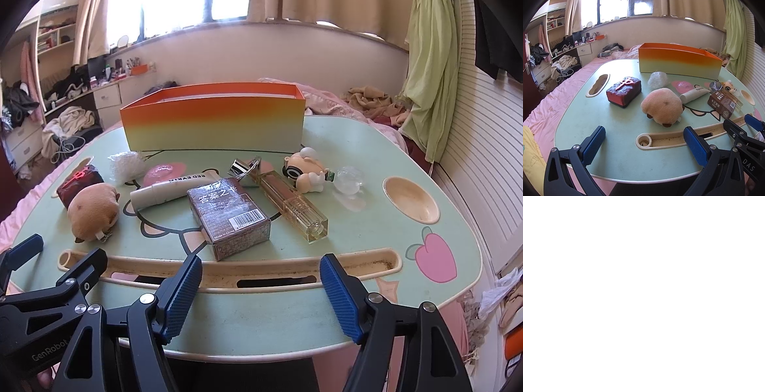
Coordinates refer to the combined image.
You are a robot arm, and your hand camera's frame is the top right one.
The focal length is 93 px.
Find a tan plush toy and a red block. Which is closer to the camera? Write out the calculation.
Tan plush toy: at (663, 104), depth ≈ 10.9 cm
Red block: at (623, 92), depth ≈ 13.8 cm
Depths: 10.9 < 13.8
Answer: tan plush toy
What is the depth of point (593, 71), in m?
0.85
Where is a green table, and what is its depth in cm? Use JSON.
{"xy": [583, 120], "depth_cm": 12.8}
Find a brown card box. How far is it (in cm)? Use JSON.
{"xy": [723, 103], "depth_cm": 11.8}
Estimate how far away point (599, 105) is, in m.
0.15
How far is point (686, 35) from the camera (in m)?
0.95
